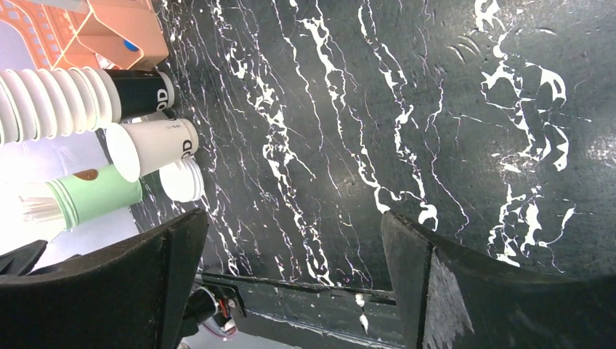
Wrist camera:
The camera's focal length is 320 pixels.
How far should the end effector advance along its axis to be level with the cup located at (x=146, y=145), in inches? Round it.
10in.

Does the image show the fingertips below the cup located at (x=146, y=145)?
Yes.

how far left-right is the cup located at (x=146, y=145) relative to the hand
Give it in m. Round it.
Left 0.22m.

